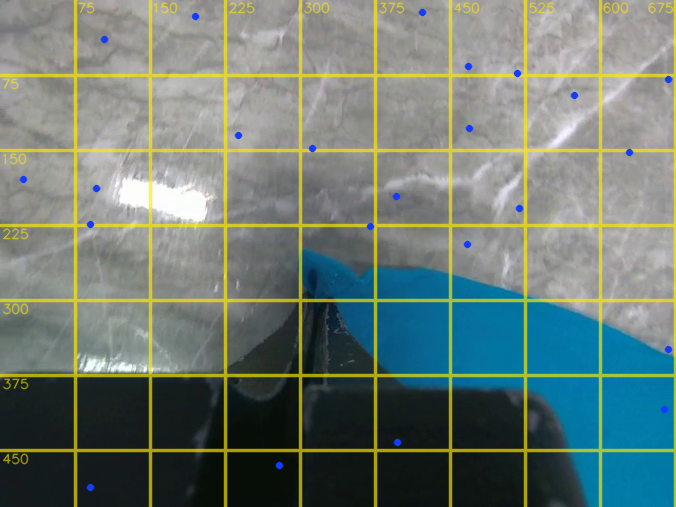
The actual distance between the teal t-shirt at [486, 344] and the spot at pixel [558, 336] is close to 3.8 cm.
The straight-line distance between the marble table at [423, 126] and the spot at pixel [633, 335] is 15.6 cm.
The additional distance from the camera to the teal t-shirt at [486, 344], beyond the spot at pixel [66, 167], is 5.5 cm.
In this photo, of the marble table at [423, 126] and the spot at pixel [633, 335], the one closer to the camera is the marble table at [423, 126].
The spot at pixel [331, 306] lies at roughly 13.0 cm from the camera.
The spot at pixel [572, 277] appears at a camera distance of 20.1 cm.
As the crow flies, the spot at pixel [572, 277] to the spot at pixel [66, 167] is 22.5 cm.
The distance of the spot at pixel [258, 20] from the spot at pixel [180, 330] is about 12.6 cm.
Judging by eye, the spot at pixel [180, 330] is 16.4 cm from the camera.
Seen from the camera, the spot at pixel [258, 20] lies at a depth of 16.0 cm.
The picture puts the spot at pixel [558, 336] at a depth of 20.9 cm.
